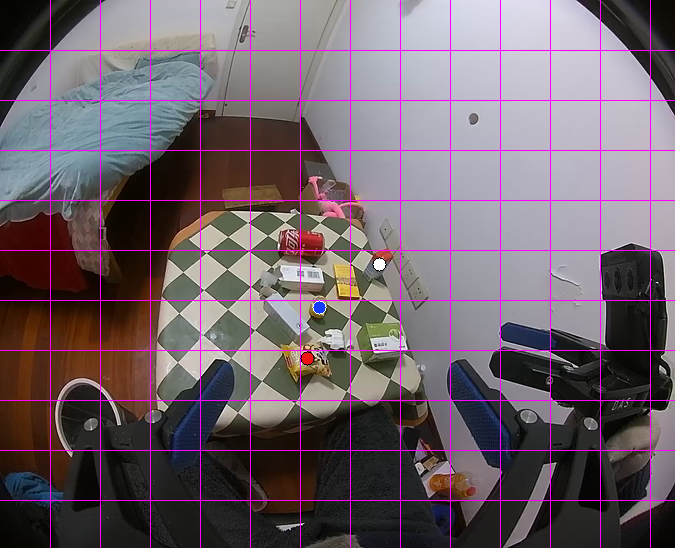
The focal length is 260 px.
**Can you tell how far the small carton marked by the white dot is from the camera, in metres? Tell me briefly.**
Maybe 0.652 m.

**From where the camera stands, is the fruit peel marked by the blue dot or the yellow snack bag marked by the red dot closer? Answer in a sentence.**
The yellow snack bag is closer to the camera.

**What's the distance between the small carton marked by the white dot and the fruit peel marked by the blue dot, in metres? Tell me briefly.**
Roughly 0.189 m in a straight line.

